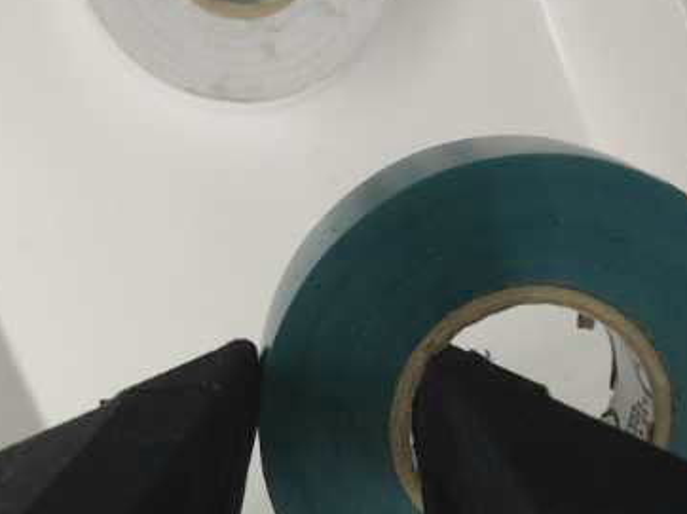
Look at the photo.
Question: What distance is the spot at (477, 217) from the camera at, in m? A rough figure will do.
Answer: ~0.14m

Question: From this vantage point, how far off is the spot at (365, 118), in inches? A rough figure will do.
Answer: ~12in

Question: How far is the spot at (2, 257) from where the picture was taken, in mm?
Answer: ~301mm

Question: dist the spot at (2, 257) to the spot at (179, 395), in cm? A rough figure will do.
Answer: ~19cm

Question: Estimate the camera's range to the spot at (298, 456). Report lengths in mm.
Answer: ~145mm

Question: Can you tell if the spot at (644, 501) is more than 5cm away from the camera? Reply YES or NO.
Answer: YES

